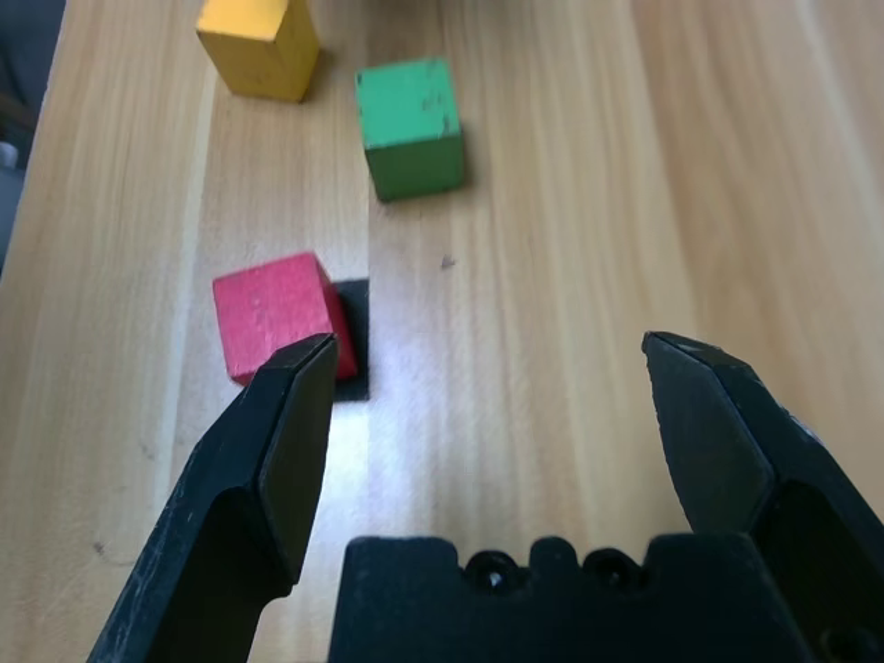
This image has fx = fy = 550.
The picture puts the yellow block located at (263, 44) at a depth of 24.1 centimeters.
Going straight from the green block located at (412, 138) to the red block located at (281, 303) covers 8.5 centimeters.
The physical length of the green block located at (412, 138) comes to roughly 5.5 centimeters.
Measured across, the green block located at (412, 138) comes to 3.9 centimeters.
In this image, the depth of the red block located at (281, 303) is roughly 19.5 centimeters.
